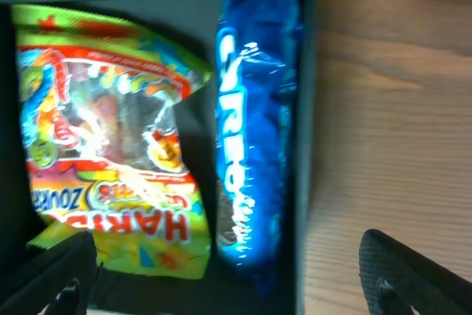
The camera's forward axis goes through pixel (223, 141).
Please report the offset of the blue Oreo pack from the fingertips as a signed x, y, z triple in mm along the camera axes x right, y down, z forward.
[17, -89, 53]
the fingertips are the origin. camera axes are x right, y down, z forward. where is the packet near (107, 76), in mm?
[-68, -73, 88]
